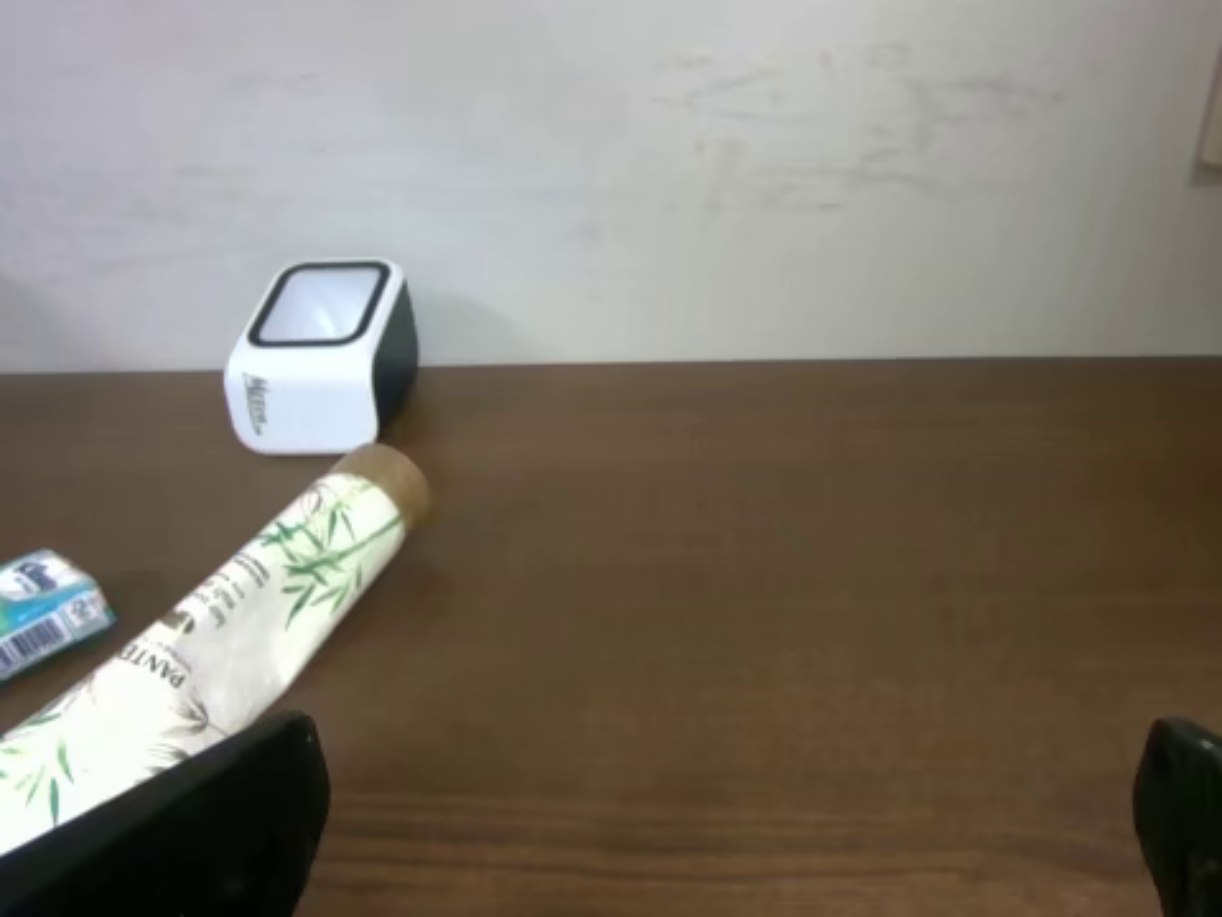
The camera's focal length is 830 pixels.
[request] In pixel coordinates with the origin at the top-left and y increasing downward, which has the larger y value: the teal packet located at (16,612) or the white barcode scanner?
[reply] the teal packet
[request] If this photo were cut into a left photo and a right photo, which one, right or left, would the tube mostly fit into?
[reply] left
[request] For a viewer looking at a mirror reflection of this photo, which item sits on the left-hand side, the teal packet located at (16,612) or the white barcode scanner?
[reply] the white barcode scanner
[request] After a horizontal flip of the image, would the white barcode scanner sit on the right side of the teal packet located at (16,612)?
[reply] no
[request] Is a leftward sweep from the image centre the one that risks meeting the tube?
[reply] yes
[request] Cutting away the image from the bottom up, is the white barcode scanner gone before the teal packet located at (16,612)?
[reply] no
